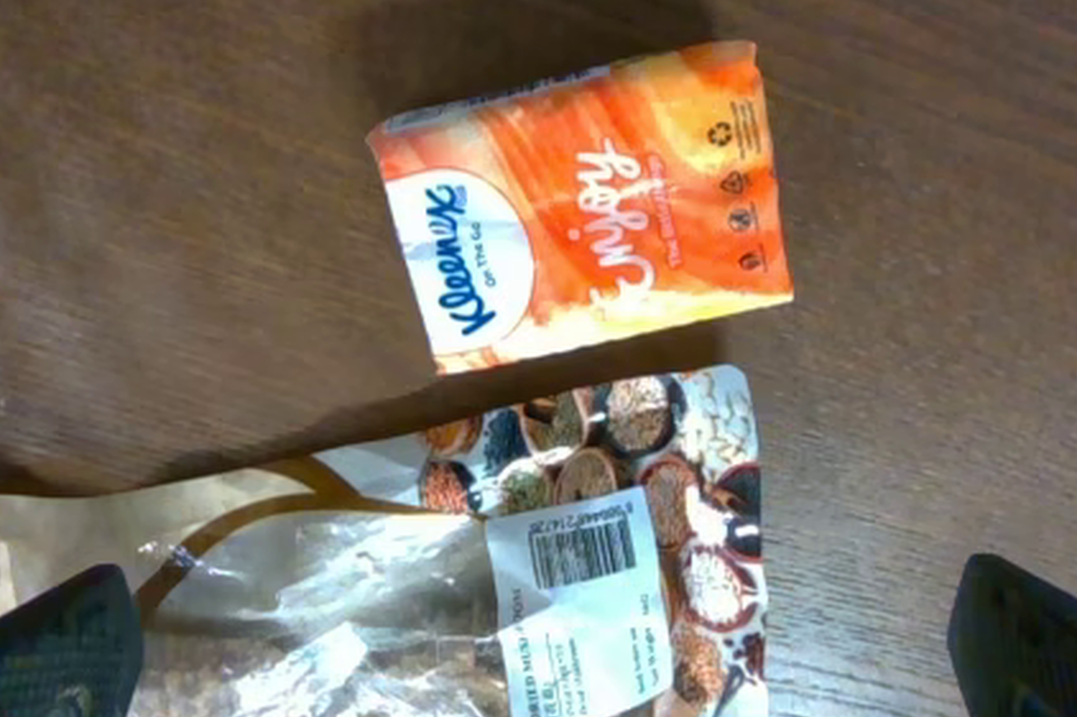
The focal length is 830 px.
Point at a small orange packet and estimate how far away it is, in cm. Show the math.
Pixel: (580, 187)
Edges: (402, 247), (771, 167)
Span in the image = sqrt((771 - 402)**2 + (247 - 167)**2) = 378 px
Actual span ~ 7.2 cm
Depth = focal length * actual span / span in the image = 830 * 7.2 / 378 = 15.8 cm
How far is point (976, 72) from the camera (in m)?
0.18
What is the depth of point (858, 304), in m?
0.19
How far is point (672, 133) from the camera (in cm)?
15.5
